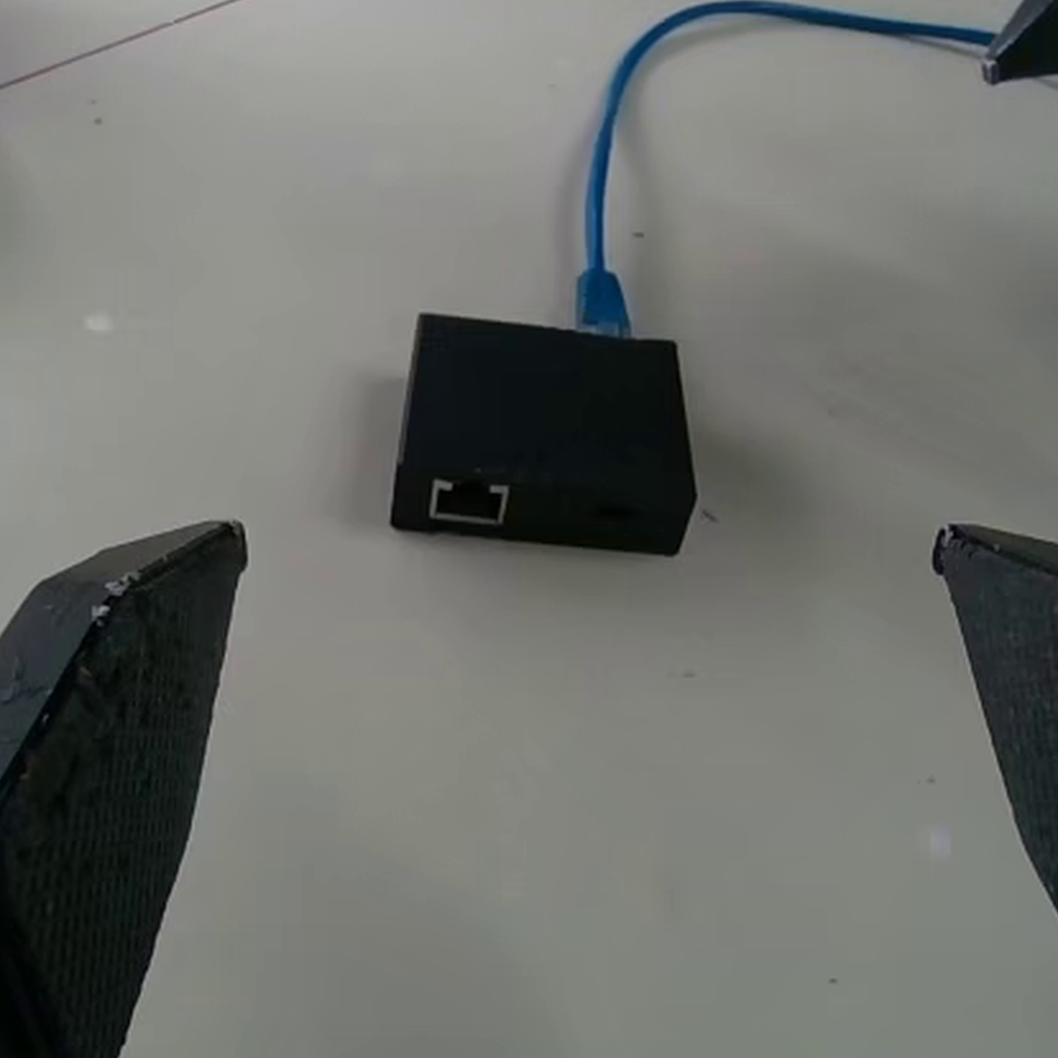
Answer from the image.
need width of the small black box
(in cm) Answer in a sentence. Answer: That'd be about 5.4 cm.
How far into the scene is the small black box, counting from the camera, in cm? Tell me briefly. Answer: 19.0 cm or so.
